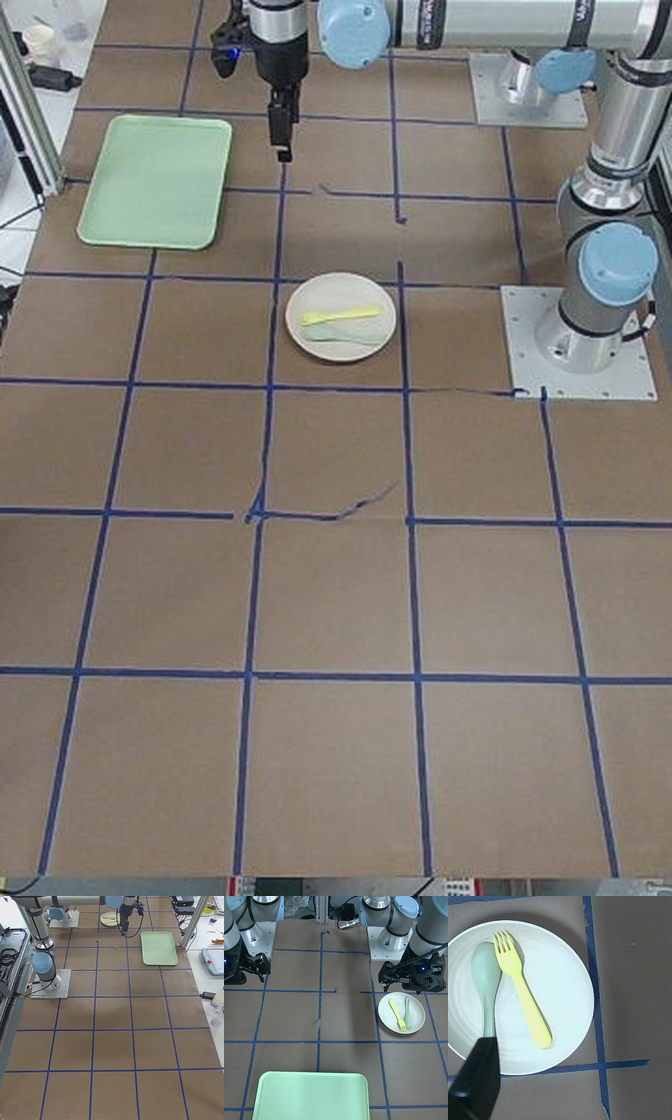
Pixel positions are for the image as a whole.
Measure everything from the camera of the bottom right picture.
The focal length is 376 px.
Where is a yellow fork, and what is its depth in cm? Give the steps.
Pixel: (522, 995)
Endpoints: (498, 933), (545, 1048)
Size in pixels = sqrt((545 - 498)^2 + (1048 - 933)^2) = 124 px
Physical size: about 15.7 cm
Depth = focal length * physical size / size in pixels = 376 * 15.7 / 124 = 47.6 cm
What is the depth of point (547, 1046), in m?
0.479
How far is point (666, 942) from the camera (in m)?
0.452
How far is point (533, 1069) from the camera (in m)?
0.479
